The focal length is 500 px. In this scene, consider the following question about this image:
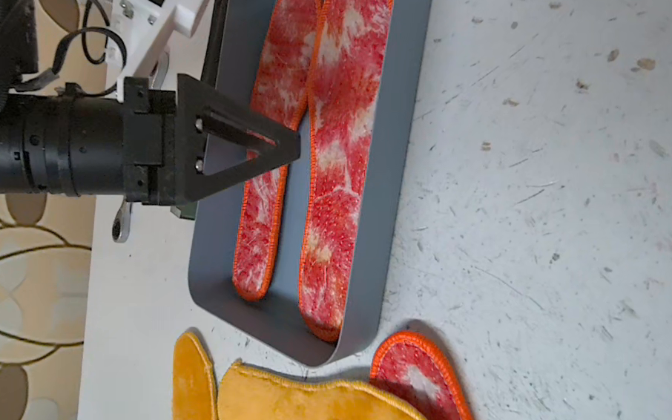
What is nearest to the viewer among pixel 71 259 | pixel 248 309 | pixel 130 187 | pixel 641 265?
pixel 641 265

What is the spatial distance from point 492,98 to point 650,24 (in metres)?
0.07

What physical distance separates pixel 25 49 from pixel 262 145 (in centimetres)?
14.5

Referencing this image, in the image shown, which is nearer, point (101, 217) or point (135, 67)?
point (135, 67)

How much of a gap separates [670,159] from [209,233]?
319mm

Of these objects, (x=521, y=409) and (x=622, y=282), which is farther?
(x=521, y=409)

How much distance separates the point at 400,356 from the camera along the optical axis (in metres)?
0.29

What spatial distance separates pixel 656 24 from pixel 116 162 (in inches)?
10.56

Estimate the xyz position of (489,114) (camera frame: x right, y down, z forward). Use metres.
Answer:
(0.081, -0.048, 0.281)

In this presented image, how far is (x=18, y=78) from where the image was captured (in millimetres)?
267

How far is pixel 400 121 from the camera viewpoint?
310 millimetres

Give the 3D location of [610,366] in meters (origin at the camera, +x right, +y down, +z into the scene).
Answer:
(0.117, 0.064, 0.229)

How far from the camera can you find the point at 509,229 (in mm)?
266

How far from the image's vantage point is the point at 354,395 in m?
0.31

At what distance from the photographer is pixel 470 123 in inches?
11.33

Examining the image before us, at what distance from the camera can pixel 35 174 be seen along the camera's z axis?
0.26 meters

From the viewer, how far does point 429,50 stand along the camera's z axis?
1.021ft

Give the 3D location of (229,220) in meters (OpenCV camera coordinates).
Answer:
(-0.095, 0.009, 0.431)

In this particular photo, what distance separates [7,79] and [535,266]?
0.957 ft

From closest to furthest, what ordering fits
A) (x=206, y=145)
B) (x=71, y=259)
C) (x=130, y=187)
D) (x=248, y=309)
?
(x=130, y=187)
(x=206, y=145)
(x=248, y=309)
(x=71, y=259)

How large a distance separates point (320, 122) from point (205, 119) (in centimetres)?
9.6

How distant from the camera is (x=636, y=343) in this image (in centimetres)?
22.4

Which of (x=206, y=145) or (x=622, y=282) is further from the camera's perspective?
(x=206, y=145)
